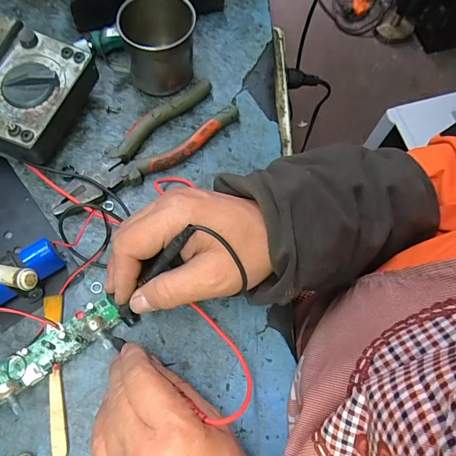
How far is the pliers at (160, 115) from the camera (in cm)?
35.1
